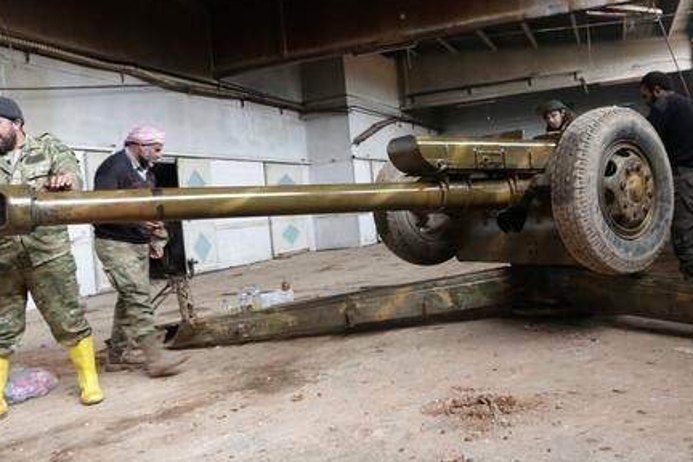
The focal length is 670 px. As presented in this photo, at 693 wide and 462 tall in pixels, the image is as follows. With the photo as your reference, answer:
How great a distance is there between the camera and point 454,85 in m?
18.3

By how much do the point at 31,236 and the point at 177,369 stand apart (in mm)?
1255

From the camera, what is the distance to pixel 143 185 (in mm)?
4646

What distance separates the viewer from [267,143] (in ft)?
48.2

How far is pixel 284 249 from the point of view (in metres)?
15.0

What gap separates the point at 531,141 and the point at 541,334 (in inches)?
49.5

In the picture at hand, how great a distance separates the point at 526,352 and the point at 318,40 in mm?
7734

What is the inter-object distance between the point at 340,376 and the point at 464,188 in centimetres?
128

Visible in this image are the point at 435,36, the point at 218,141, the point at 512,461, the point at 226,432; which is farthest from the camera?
the point at 218,141

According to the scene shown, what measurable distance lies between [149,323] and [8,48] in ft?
19.9

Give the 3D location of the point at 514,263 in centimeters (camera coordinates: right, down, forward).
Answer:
(115, 22, 456)

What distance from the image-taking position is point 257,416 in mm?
3273

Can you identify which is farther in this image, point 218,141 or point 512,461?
point 218,141

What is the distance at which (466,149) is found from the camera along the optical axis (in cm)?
377

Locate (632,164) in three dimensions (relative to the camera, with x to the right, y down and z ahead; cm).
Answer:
(176, -41, 401)

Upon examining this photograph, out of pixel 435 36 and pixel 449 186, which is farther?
pixel 435 36

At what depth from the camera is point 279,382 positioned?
3.88 m

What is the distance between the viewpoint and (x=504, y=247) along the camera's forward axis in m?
4.46

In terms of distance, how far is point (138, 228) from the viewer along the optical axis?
4496 millimetres

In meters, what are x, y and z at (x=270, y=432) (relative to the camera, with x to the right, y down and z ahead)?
(-0.33, 0.87, 3.02)

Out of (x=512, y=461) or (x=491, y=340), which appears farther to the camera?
(x=491, y=340)

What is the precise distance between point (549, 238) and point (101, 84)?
26.8 feet

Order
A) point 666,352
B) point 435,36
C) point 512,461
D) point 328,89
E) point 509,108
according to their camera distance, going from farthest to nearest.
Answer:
point 509,108 > point 328,89 > point 435,36 > point 666,352 > point 512,461
